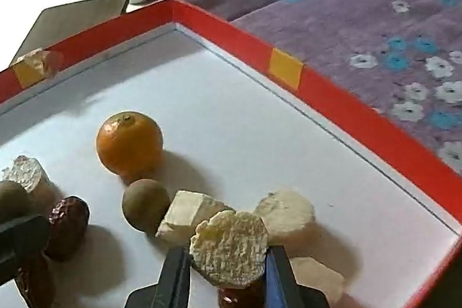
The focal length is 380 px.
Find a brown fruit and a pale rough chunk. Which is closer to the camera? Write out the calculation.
Brown fruit: at (145, 201), depth ≈ 15.7 cm
Pale rough chunk: at (227, 248), depth ≈ 11.6 cm
Depths: 11.6 < 15.7
Closer: pale rough chunk
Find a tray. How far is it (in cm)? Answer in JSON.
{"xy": [251, 122], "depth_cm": 21.5}
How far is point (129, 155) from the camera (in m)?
0.177
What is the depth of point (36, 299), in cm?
13.8
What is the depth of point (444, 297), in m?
0.142
